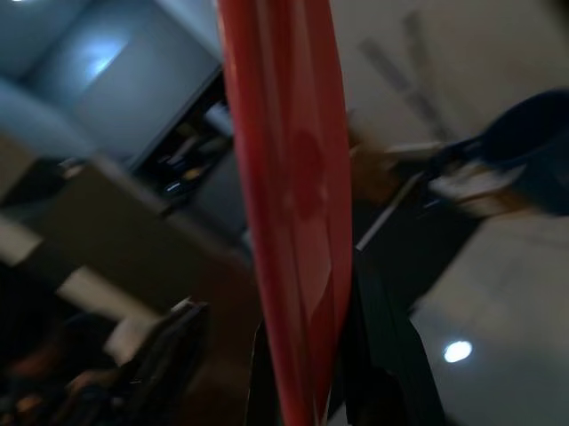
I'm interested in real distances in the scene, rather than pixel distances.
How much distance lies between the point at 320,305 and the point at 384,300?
0.018m

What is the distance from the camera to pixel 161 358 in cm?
15.4

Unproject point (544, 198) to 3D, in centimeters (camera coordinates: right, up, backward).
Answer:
(68.2, 2.5, -94.0)

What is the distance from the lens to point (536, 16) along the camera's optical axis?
845mm

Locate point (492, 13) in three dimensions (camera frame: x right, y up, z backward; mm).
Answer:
(522, 490, -900)

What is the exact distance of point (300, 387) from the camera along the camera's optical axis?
2.40 inches

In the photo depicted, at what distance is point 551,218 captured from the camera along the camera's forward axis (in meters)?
0.981

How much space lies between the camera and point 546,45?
2.890 feet

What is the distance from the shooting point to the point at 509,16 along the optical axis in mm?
881

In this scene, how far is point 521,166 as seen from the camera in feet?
2.948

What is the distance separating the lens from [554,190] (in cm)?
91.2

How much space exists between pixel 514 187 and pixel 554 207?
0.108m

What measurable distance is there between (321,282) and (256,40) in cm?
4.3

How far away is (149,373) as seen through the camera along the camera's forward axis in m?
0.153

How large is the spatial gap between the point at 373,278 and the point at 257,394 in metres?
0.038

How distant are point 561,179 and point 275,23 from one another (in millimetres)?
1085

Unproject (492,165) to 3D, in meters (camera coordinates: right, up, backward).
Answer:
(0.552, 0.113, -0.952)

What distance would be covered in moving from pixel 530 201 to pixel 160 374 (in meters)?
1.108
